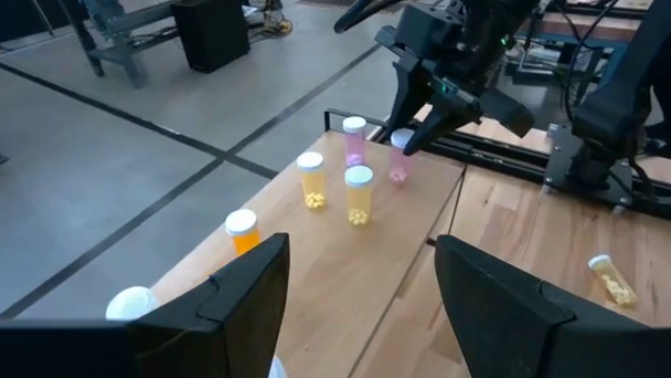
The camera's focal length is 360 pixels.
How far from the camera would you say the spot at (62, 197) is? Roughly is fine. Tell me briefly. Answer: The spot at (62, 197) lies at roughly 203 centimeters from the camera.
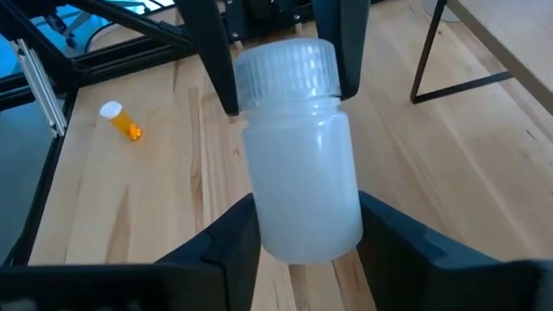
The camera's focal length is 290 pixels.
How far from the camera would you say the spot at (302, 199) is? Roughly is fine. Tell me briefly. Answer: The spot at (302, 199) lies at roughly 8 centimeters from the camera.
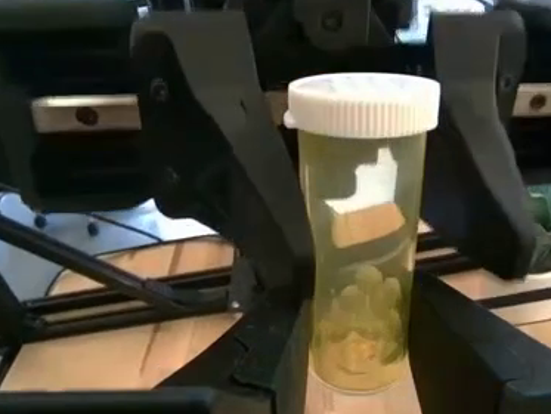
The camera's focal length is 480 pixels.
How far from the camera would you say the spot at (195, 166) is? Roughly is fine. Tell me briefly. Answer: The spot at (195, 166) lies at roughly 12 centimeters from the camera.
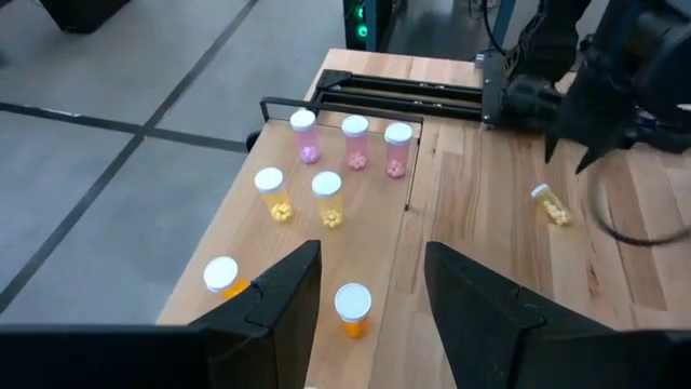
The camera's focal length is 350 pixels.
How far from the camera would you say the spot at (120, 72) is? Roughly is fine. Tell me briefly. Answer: The spot at (120, 72) lies at roughly 235 centimeters from the camera.
